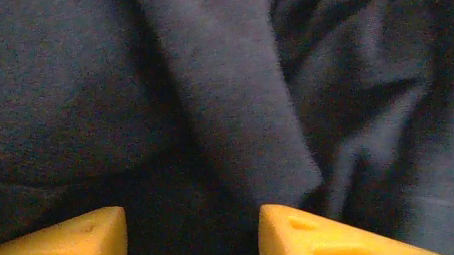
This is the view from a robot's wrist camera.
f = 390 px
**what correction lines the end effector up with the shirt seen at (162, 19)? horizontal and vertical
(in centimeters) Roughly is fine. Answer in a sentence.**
Move the gripper 1 centimeter left and 5 centimeters up.

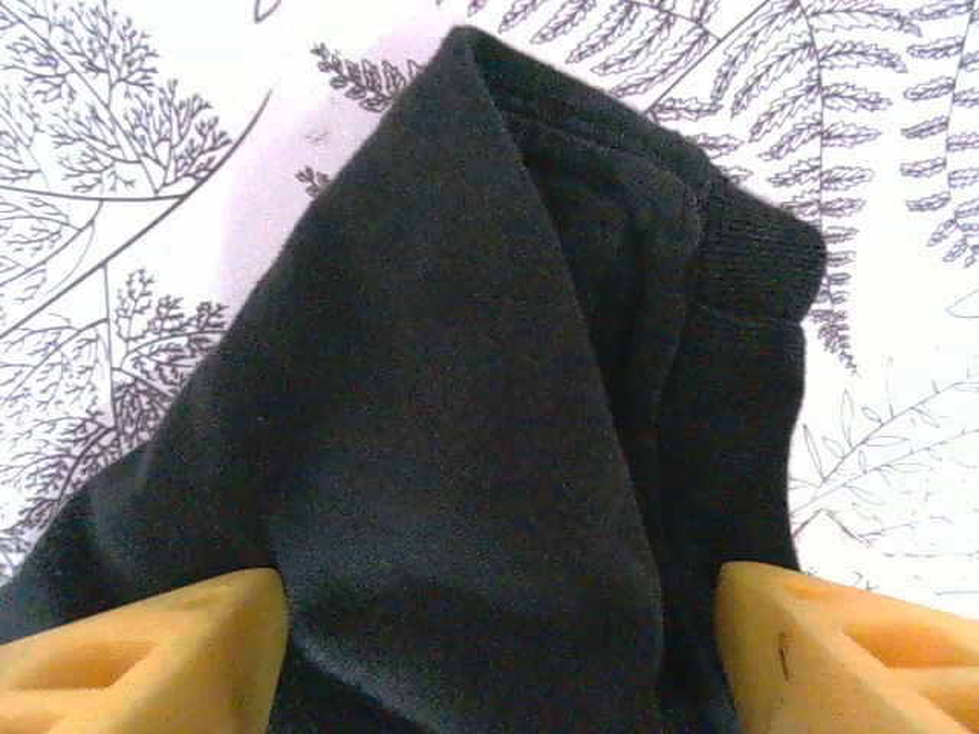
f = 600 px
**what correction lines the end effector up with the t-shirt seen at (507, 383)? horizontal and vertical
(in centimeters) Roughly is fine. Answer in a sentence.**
Move the gripper 0 centimeters right and 3 centimeters up.

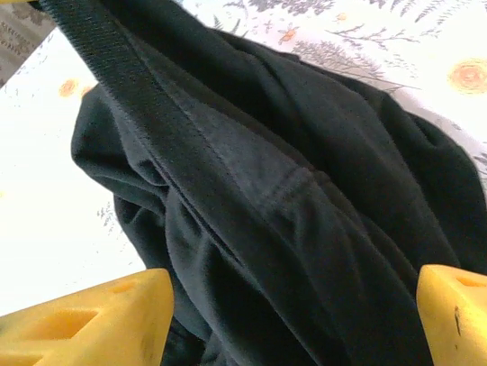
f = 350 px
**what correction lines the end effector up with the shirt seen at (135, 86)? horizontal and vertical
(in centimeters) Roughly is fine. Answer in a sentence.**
Move the gripper 6 centimeters left and 4 centimeters up.

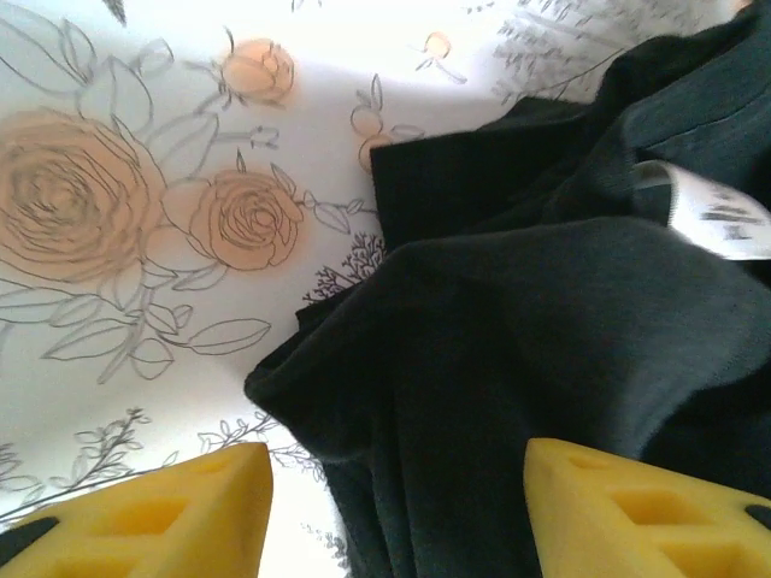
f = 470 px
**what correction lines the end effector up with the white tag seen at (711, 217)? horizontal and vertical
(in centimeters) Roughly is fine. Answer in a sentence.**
Move the gripper 7 centimeters right and 4 centimeters up.

